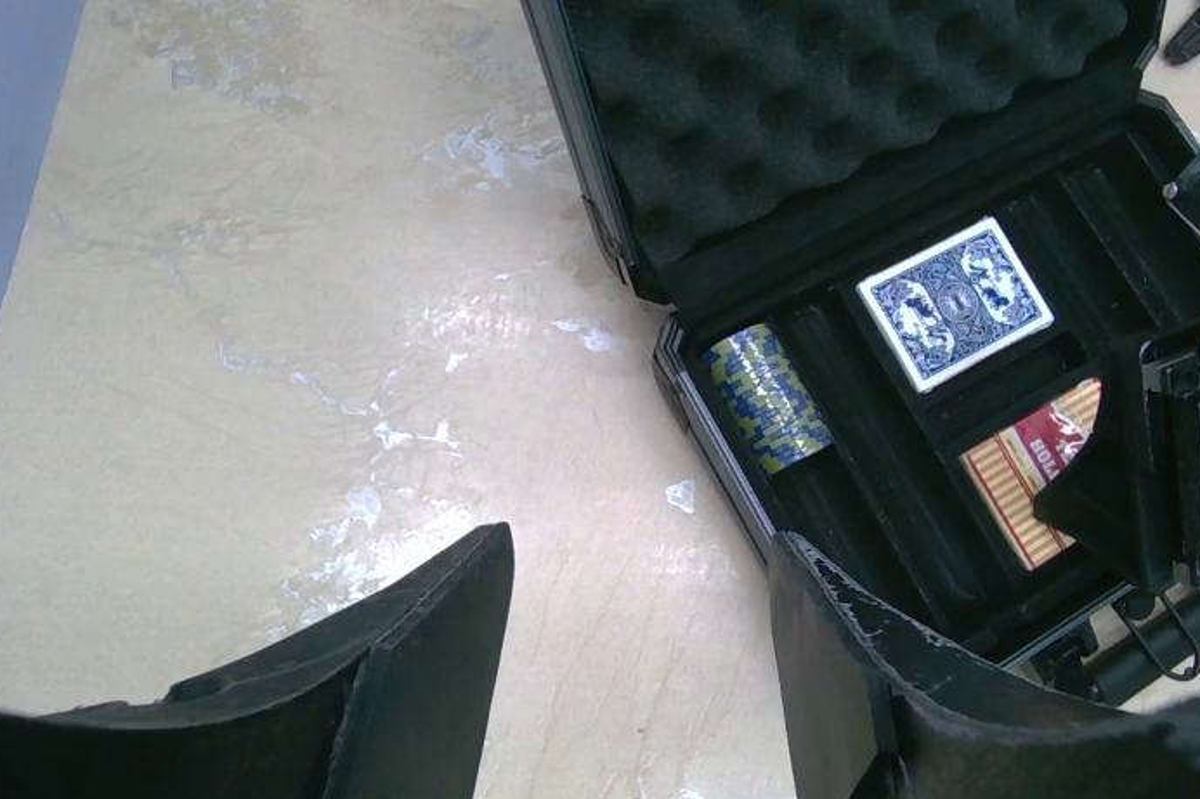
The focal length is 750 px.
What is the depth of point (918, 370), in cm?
38.0
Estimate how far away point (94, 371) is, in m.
0.359
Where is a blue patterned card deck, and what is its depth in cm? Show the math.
Pixel: (956, 304)
Opposite edges: (926, 250), (985, 358)
Apparent size = sqrt((985 - 926)^2 + (358 - 250)^2) = 123 px
Real size ≈ 6.4 cm
Distance = focal length * real size / apparent size = 750 * 6.4 / 123 = 39.0 cm
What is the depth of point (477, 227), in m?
0.397
